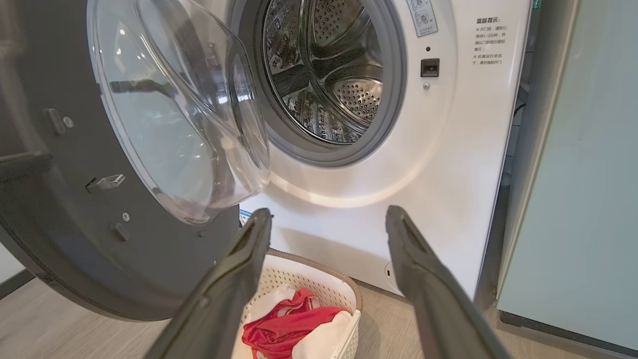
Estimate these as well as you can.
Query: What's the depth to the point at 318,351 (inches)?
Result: 18.3 in
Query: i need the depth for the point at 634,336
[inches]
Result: 15.0 in
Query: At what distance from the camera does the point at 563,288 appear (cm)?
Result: 39.9 cm
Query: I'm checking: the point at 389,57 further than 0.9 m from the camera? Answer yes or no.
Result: no
